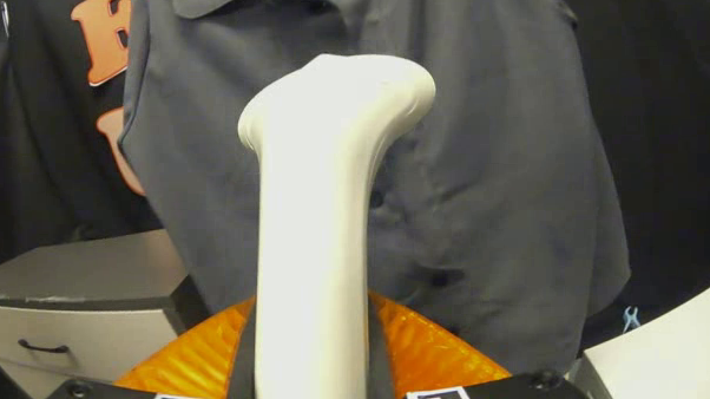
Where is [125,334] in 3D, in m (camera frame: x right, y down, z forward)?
(-0.250, 0.190, 0.361)

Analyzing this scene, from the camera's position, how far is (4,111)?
0.783 m

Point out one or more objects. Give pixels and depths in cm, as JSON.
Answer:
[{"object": "low white cabinet", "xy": [78, 320], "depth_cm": 36.0}]

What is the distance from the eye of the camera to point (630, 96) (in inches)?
36.88

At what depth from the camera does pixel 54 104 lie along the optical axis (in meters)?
0.894

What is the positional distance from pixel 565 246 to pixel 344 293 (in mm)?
287

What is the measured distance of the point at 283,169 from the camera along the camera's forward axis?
12.6 centimetres

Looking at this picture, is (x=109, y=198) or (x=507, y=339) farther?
(x=109, y=198)

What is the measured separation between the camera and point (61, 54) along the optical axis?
0.849 meters

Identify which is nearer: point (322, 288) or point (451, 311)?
point (322, 288)

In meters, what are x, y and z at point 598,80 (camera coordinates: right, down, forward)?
(0.740, -0.360, 0.932)

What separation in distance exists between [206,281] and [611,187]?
1.360 feet

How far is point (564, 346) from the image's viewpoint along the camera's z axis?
1.144 ft

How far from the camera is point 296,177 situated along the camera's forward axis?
0.123 meters

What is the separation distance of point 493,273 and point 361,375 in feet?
0.890

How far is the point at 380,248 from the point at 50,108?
1.157 metres

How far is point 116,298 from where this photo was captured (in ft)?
1.164

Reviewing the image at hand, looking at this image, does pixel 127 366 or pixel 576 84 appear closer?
pixel 576 84
